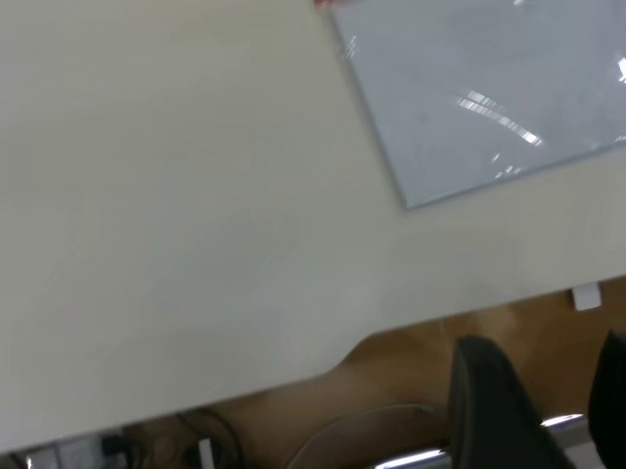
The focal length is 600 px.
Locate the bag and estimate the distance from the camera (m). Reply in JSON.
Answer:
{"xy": [489, 88], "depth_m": 0.584}

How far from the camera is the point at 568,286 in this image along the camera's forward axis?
0.547 m

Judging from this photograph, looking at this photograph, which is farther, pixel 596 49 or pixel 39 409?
pixel 596 49

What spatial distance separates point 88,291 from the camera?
0.503m

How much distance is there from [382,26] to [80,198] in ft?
1.067

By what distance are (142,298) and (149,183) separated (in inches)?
4.03

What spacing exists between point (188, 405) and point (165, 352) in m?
0.047

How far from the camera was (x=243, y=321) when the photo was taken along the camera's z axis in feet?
1.669

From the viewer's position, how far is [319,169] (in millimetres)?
548

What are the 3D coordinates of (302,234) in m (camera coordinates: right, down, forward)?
(-0.015, -0.007, 0.532)

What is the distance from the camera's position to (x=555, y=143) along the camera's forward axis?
57.6 cm

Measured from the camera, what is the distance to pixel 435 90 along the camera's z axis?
57.7 cm

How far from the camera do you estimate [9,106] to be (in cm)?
53.3

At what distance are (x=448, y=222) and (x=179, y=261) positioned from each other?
243mm

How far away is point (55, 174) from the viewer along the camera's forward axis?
0.524 m

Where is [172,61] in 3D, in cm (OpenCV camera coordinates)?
(-13.6, -16.8, 55.8)
